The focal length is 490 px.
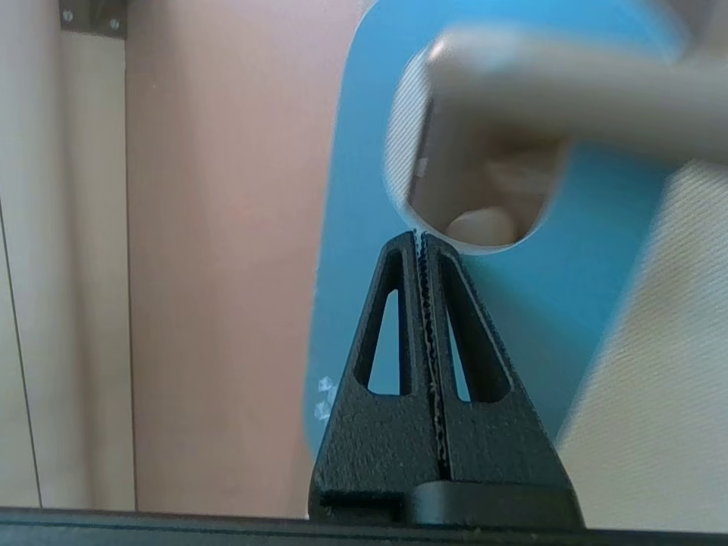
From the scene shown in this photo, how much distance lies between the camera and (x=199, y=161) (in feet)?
1.270

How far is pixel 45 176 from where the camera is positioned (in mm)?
404

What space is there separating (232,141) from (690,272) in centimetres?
29.8

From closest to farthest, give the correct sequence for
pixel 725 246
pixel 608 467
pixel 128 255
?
pixel 725 246
pixel 608 467
pixel 128 255

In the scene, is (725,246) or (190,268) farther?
(190,268)

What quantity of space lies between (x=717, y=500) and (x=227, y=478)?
398mm

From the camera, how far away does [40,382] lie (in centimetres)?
45.1

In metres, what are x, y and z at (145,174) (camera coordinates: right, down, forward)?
(-0.203, -0.092, 0.456)

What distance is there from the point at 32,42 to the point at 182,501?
455mm

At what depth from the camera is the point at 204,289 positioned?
0.415 m

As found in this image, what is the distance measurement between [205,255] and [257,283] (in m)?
0.074

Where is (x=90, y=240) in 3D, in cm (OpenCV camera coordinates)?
(-25.8, -3.1, 46.3)

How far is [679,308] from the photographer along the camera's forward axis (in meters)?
0.144

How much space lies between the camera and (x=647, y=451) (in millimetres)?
159

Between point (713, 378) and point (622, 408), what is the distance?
0.030 m

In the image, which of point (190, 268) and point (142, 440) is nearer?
point (190, 268)

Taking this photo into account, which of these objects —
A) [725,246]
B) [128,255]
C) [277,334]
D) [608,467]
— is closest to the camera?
[725,246]

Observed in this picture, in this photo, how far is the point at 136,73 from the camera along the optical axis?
1.419ft

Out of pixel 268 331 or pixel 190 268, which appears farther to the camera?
pixel 190 268

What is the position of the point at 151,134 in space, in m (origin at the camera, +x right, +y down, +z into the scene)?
(-0.189, -0.123, 0.435)

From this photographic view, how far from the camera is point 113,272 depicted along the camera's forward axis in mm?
497

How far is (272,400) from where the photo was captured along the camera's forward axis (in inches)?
14.69

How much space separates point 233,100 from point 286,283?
132 millimetres
